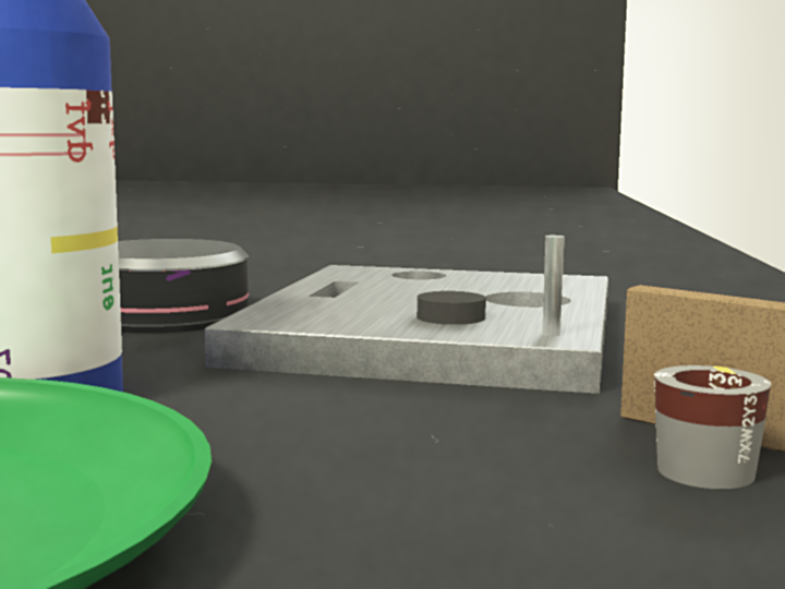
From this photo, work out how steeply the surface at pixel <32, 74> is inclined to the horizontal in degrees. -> around 90 deg
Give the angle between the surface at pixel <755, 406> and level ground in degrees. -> around 86 deg
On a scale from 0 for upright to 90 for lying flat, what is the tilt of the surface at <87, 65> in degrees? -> around 0 deg
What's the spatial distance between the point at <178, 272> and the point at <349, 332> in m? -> around 0.107 metres
